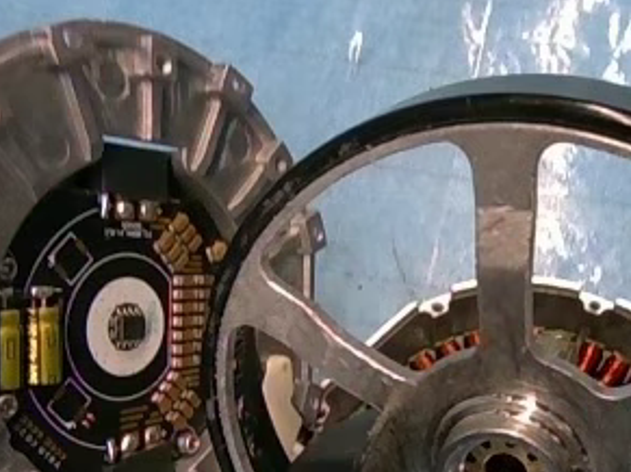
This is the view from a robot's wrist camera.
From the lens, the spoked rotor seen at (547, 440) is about 8.8 cm away.
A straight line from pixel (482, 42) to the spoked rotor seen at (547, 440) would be 19.9 cm long.
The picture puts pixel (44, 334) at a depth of 13.3 cm.
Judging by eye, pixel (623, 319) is 16.8 cm from the camera.
